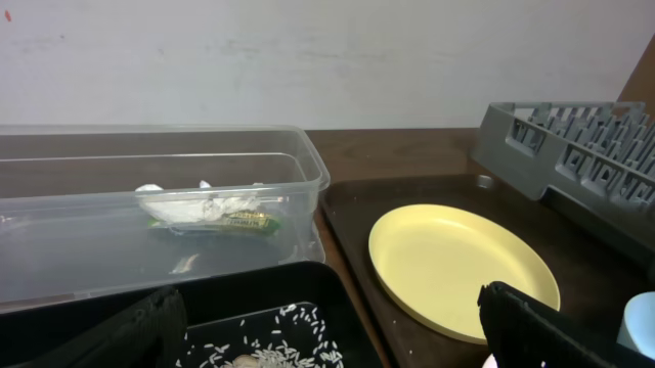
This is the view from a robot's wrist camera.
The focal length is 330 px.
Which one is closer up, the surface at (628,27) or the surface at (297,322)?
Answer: The surface at (297,322).
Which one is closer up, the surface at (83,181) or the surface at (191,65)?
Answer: The surface at (83,181).
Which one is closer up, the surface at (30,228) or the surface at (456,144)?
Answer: The surface at (30,228).
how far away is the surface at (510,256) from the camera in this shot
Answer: ~14.4 inches.
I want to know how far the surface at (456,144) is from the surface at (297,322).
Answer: ~20.0 inches.
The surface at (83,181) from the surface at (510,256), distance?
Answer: ~18.1 inches.
